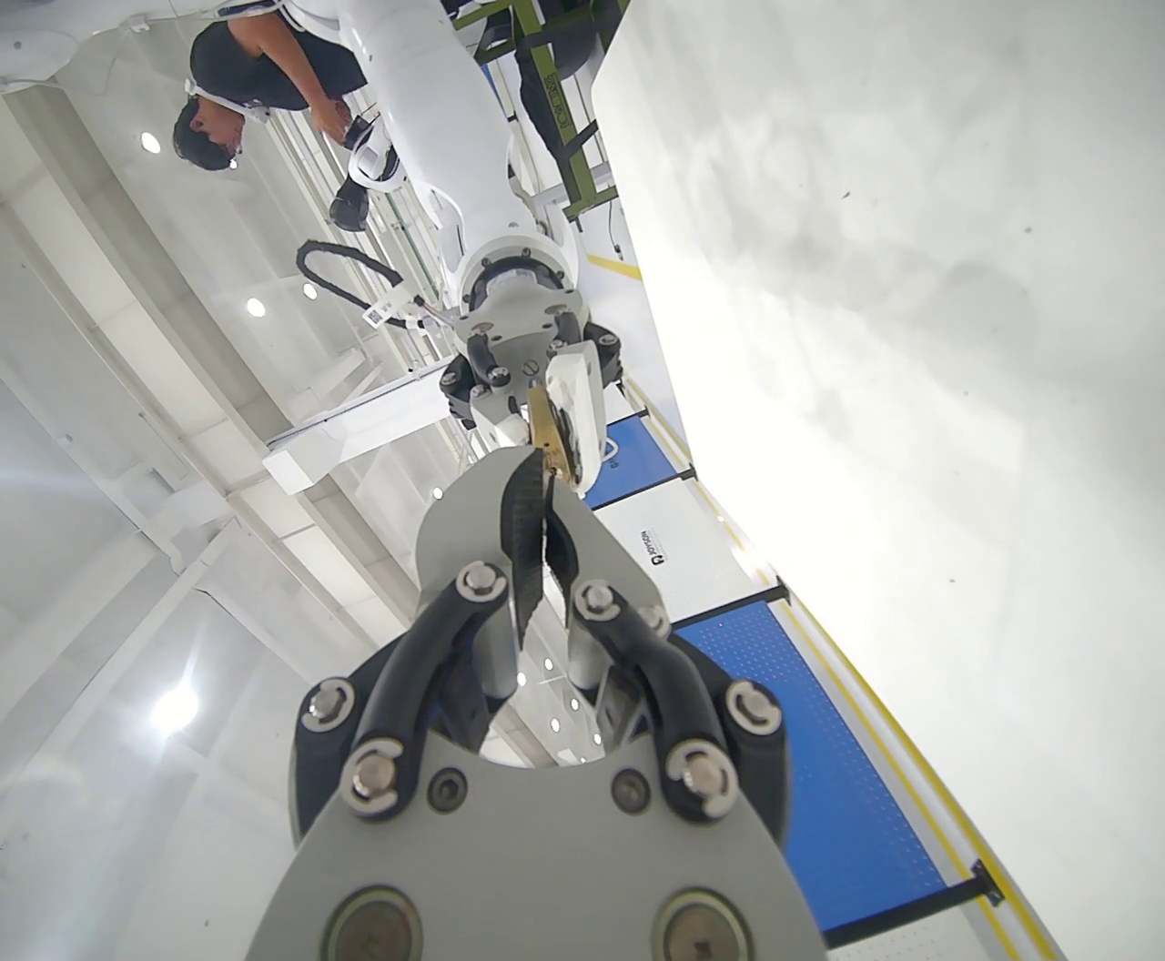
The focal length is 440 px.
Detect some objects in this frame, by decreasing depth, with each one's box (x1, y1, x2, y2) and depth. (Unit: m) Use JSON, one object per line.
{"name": "blue partition panel", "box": [585, 416, 677, 509], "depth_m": 4.158}
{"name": "white partition panel", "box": [596, 479, 756, 621], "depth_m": 2.906}
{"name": "blue partition panel", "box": [679, 602, 945, 930], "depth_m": 1.484}
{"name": "green metal frame", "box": [453, 0, 630, 220], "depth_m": 1.379}

